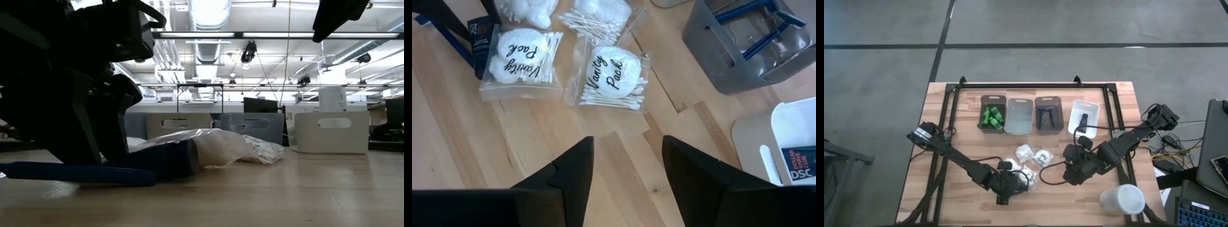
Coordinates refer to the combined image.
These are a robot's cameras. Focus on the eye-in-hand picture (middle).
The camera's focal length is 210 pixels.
L/R offset from the gripper to the white bin seen at x=797, y=136:
right: 241 mm
camera-to-white bin seen at x=797, y=136 distance:
278 mm
